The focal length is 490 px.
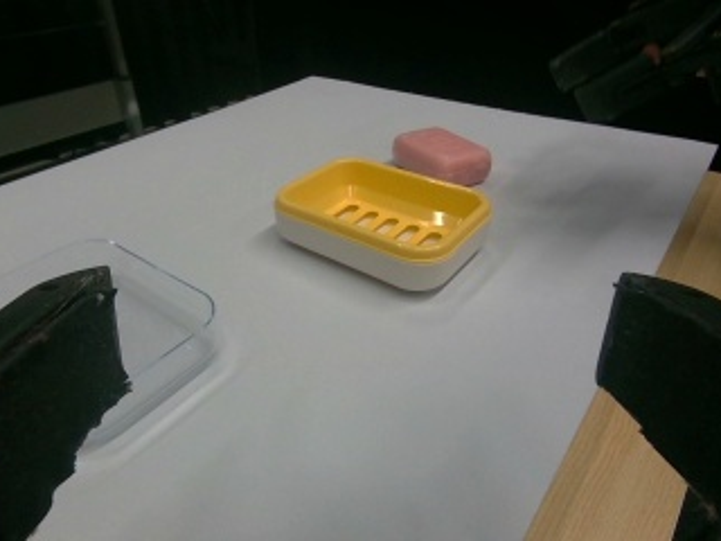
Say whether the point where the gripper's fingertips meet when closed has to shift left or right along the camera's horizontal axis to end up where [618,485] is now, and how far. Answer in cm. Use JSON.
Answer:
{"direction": "right", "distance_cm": 10.4}

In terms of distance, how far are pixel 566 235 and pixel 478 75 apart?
87.7 cm

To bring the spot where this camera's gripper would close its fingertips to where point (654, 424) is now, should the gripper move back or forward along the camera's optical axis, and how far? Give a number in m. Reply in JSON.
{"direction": "back", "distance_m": 0.029}

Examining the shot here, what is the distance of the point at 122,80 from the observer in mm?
1788

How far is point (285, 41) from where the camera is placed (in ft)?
4.963

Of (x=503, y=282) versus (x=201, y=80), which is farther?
(x=201, y=80)

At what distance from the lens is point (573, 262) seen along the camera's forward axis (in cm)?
33.4

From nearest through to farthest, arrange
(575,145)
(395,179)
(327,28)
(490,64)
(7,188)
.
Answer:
(395,179) → (7,188) → (575,145) → (490,64) → (327,28)

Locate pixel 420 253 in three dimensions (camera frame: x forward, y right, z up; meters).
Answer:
(0.281, 0.033, 0.010)

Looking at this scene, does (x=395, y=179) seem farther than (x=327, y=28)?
No

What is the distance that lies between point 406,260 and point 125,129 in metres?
2.032

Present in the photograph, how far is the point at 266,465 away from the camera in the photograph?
206 mm

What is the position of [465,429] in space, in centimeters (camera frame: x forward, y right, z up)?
(22.5, 4.7, -7.1)

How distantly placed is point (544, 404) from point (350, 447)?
0.094m

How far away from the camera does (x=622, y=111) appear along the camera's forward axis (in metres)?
0.301

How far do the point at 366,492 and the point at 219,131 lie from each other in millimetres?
457

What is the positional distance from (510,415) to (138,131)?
201.4 cm

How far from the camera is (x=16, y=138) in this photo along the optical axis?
1633 mm

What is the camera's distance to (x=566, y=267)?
331 millimetres

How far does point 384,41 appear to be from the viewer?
1.248 m

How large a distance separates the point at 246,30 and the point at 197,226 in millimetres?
1684

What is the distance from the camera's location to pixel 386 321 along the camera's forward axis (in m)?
0.283

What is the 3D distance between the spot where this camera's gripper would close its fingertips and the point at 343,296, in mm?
189

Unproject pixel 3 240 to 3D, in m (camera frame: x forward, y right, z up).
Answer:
(0.354, -0.278, 0.024)

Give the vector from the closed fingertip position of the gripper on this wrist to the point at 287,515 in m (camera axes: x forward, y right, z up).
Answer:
(0.075, -0.027, -0.088)

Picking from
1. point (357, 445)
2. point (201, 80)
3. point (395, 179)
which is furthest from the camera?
point (201, 80)

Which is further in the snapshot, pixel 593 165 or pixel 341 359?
pixel 593 165
